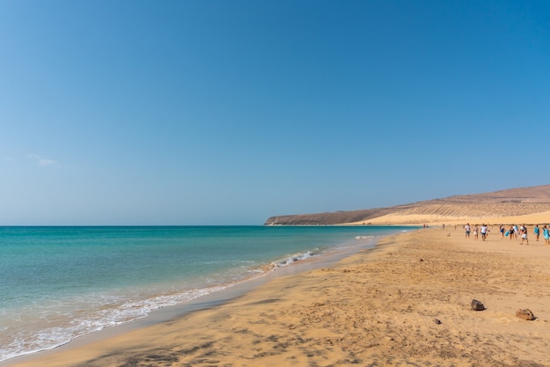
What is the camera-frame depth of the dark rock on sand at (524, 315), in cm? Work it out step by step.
Opposite edges: (516, 311), (535, 317)
Real size across the view ≈ 40.7 cm
Apparent size = sqrt((535 - 516)^2 + (317 - 311)^2) = 20 px
Focal length ≈ 340 px
Distance = focal length * real size / apparent size = 340 * 40.7 / 20 = 691.9 cm
